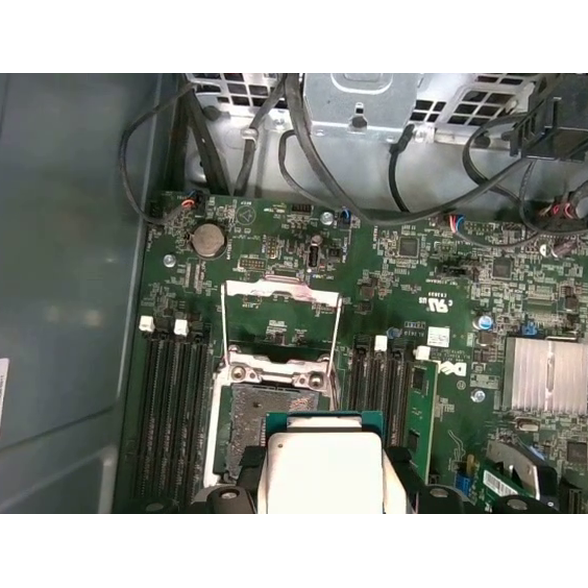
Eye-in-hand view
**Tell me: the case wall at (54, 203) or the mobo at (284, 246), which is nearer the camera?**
The case wall

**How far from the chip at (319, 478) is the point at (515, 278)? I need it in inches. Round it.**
Approximately 7 inches

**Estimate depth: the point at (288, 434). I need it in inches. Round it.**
Approximately 6 inches

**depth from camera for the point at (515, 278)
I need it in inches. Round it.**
Approximately 10 inches

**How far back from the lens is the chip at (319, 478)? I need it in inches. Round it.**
Approximately 6 inches

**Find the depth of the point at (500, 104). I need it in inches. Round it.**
Approximately 9 inches

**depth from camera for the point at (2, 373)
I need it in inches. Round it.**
Approximately 6 inches

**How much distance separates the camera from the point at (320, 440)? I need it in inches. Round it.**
Approximately 6 inches

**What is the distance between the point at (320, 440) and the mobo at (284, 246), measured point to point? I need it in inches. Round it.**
Approximately 5 inches

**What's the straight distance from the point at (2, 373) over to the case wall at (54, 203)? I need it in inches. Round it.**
Approximately 3 inches

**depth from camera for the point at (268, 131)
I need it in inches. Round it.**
Approximately 11 inches

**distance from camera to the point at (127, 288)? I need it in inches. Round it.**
Approximately 10 inches

